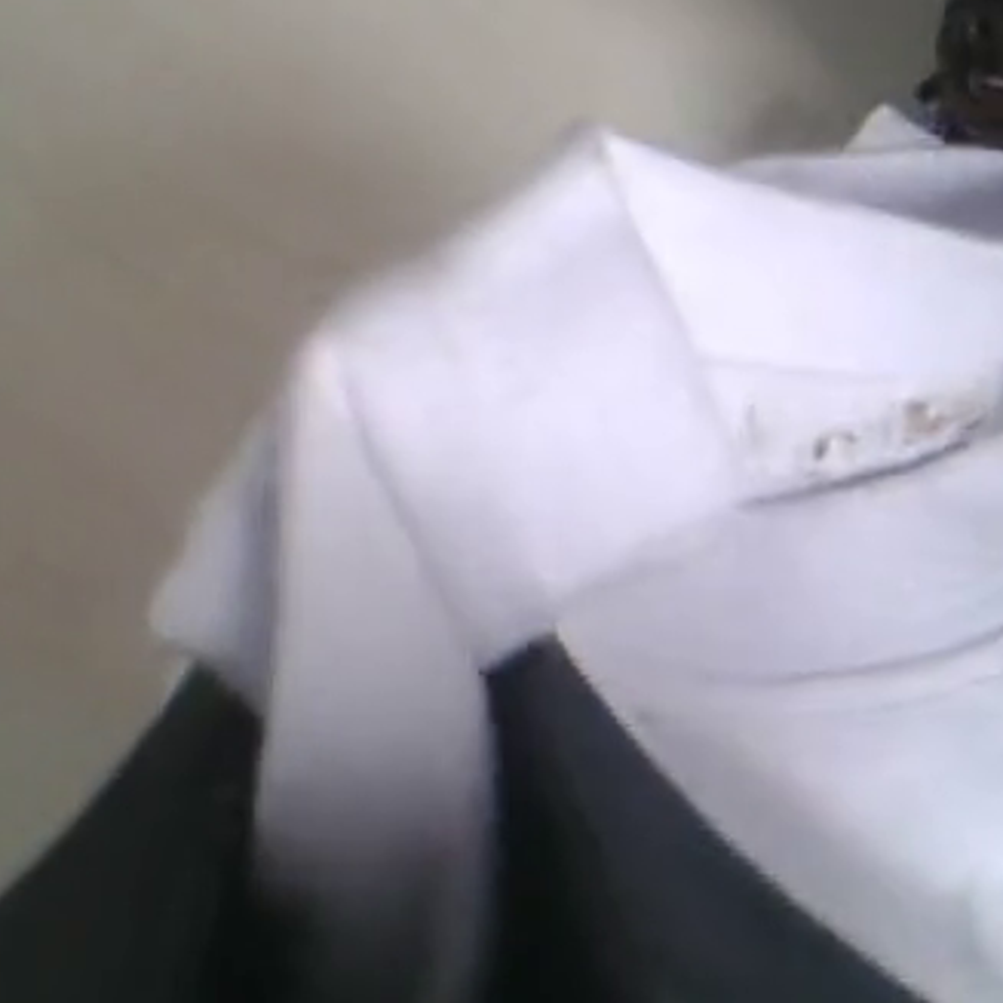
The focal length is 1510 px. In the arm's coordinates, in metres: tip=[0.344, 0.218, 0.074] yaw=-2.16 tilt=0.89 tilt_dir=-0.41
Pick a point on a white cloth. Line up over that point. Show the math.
White cloth: pixel (949, 578)
Spot straight below the gripper: (521, 918)
Gap right in the image ≈ 0.060 m
Gap up in the image ≈ 0.040 m
Image right, in the arm's axes = (cos(yaw), sin(yaw)) = (cos(-2.16), sin(-2.16)) = (-0.556, -0.831)
Image up, in the arm's axes = (-sin(yaw), cos(yaw)) = (0.831, -0.556)
Move = gap right × image right + gap up × image up = 0.060 × (-0.556, -0.831) + 0.040 × (0.831, -0.556) = (0.000, -0.072) m
New position = tip + move = (0.344, 0.218) + (0.000, -0.072) = (0.344, 0.146) m
Distance to move = √(0.000² + (-0.072)²) = 0.072 m
Already lined up (within 0.02 m)? 0.072 ≥ 0.02, so no
